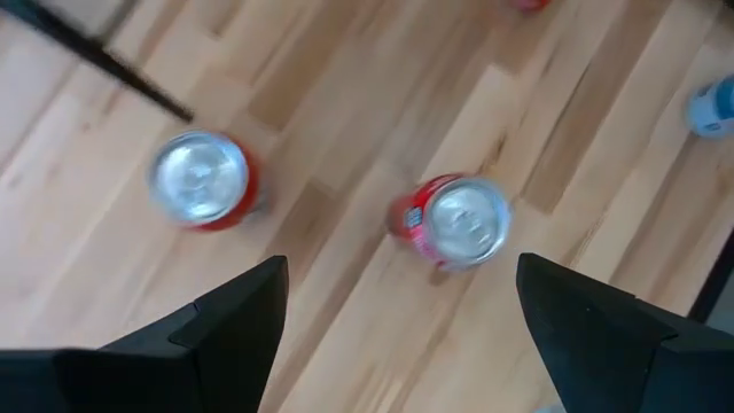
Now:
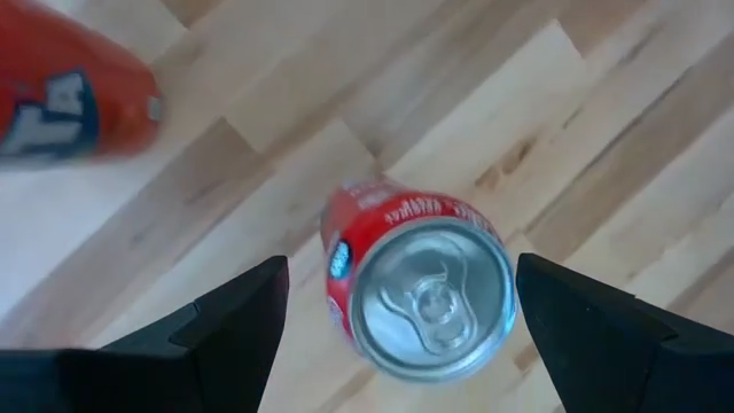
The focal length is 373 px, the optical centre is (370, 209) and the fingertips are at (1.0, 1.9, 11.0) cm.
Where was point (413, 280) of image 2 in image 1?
[454, 219]
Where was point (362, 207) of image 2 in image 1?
[415, 193]
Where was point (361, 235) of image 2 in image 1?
[421, 201]
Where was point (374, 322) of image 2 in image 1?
[441, 244]
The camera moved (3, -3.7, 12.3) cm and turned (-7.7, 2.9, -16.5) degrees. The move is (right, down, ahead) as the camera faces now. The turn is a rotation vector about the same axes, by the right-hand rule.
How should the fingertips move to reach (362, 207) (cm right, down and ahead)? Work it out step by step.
In image 1: (415, 193)
Lens distortion: small
Without the rotation = (415, 193) rotated by (7.7, -2.9, 16.5) degrees = (407, 154)
Disparity in y = 154 - 207 = -53 px
Pixels from centre = 154 - 209 = -55 px
Depth = (focal length * move down - pixels from centre * move ahead) / disparity = (373 * (-3.7) - (-55) * 12.3) / (-53) = (-1380.1 - (-676.5)) / (-53) = -703.6 / (-53) = 13.3 cm
Right of the camera = (x - centre x) * depth / focal length = (362 - 370) * 13.3 / 373 = -0.3 cm
Down from the camera = (y - centre y) * depth / focal length = (207 - 209) * 13.3 / 373 = -0.1 cm
Offset = (right, down, depth) - fingertips = (-0.3, -0.1, 13.3) - (1.0, 1.9, 11.0) = (-1.3, -2.0, 2.3) cm
Between the fingers? no
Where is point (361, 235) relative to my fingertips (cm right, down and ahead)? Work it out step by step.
In image 1: (421, 201)
Lens distortion: small
Without the rotation = (421, 201) rotated by (7.7, -2.9, 16.5) degrees = (410, 164)
Disparity in y = 164 - 235 = -71 px
Pixels from centre = 164 - 209 = -45 px
Depth = (focal length * move down - pixels from centre * move ahead) / disparity = (373 * (-3.7) - (-45) * 12.3) / (-71) = (-1380.1 - (-553.5)) / (-71) = -826.6 / (-71) = 11.6 cm
Right of the camera = (x - centre x) * depth / focal length = (361 - 370) * 11.6 / 373 = -0.3 cm
Down from the camera = (y - centre y) * depth / focal length = (235 - 209) * 11.6 / 373 = 0.8 cm
Offset = (right, down, depth) - fingertips = (-0.3, 0.8, 11.6) - (1.0, 1.9, 11.0) = (-1.3, -1.1, 0.6) cm
Between the fingers? maybe
